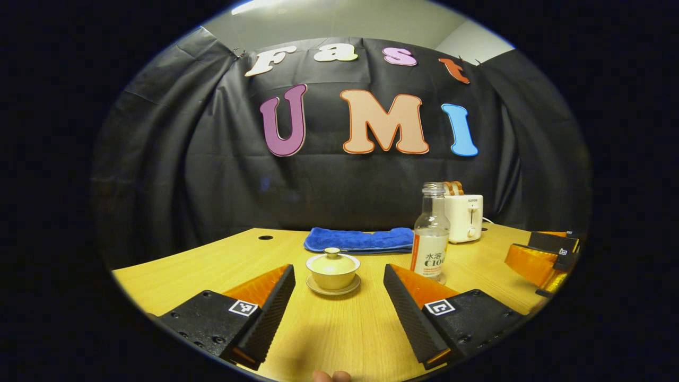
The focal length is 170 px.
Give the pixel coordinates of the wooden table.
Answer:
(339, 334)

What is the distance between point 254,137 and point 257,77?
418 mm

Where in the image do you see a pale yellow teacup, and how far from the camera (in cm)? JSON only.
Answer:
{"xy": [333, 273], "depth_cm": 22.5}

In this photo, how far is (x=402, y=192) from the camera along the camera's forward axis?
24.13 inches

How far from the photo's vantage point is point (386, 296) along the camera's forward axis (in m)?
0.22

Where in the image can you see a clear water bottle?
(430, 239)

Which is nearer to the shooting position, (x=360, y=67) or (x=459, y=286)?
(x=459, y=286)

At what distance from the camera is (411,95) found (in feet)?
1.83

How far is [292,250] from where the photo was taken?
1.482 ft

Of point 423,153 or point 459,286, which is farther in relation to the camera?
point 423,153

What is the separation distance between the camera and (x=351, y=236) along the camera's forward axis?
0.48 meters

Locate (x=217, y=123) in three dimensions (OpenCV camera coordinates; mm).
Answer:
(-583, -392, 594)

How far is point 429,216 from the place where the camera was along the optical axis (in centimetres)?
24.0

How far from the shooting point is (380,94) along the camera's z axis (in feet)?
1.87

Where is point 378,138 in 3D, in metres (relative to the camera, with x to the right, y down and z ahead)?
(0.146, -0.238, 0.581)

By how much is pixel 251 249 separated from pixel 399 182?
570mm

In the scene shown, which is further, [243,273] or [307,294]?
[243,273]

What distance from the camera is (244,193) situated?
2.188ft

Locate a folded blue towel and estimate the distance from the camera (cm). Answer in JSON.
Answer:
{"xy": [359, 240], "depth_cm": 44.1}

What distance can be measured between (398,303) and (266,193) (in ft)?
2.24

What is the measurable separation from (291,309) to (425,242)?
231mm
